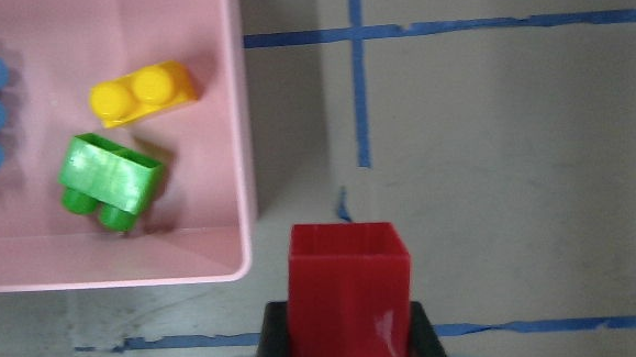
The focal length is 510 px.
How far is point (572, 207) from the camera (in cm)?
39.8
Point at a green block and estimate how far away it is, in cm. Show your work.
Location: (107, 173)
Endpoints: (64, 165), (150, 201)
Span in the image = √((150 - 64)² + (201 - 165)²) = 93 px
Real span ≈ 6.7 cm
Distance from the camera = focal length · real span / span in the image = 510 · 6.7 / 93 = 36.7 cm
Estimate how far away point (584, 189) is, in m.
0.397
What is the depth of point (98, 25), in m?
0.398
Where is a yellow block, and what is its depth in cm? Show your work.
Location: (157, 87)
Endpoints: (134, 72), (148, 113)
Span in the image = √((148 - 134)² + (113 - 72)²) = 43 px
Real span ≈ 3.0 cm
Distance from the camera = focal length · real span / span in the image = 510 · 3.0 / 43 = 35.6 cm
